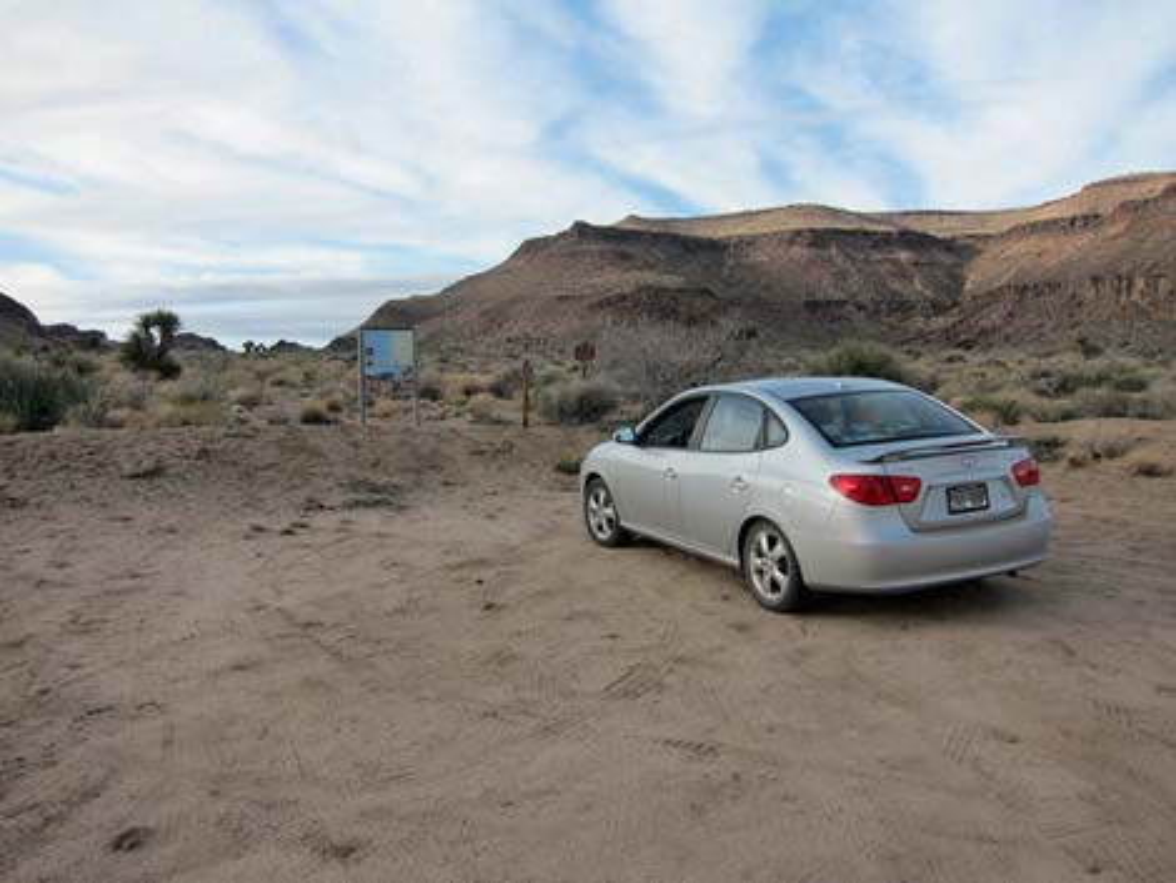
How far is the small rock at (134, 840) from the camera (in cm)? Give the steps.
Opposite edges: (111, 850), (153, 829)
True size ≈ 17.8 cm
Size in the image = √((153 − 111)² + (850 − 829)²) = 47 px
Focal length ≈ 1080 px
Depth = focal length × true size / size in the image = 1080 × 17.8 / 47 = 409.0 cm
